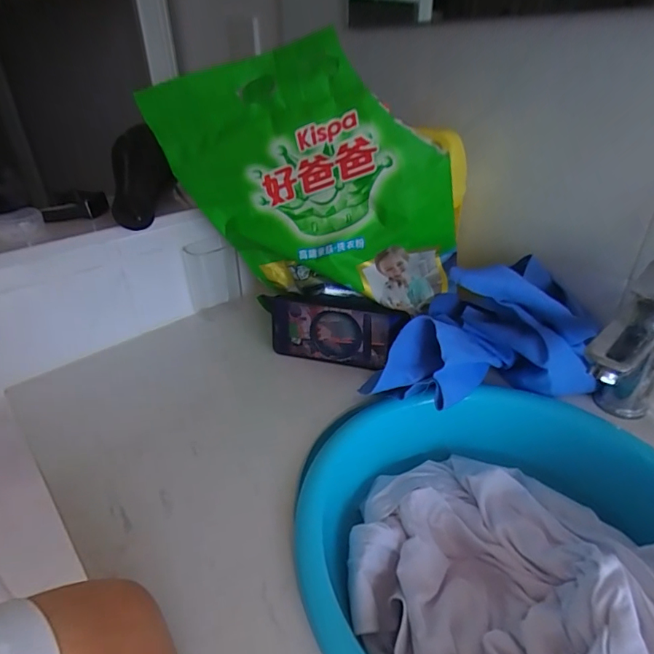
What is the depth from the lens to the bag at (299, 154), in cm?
48.5
